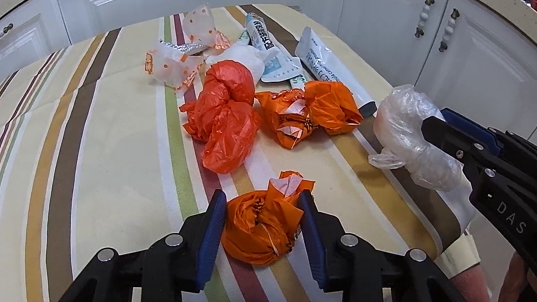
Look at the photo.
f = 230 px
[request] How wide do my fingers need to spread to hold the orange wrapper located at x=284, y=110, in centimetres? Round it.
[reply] 3
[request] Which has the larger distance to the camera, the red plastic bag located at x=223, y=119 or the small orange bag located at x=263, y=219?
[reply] red plastic bag
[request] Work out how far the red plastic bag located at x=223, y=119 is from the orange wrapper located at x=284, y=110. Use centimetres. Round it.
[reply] 4
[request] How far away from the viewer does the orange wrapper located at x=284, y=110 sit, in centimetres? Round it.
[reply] 16
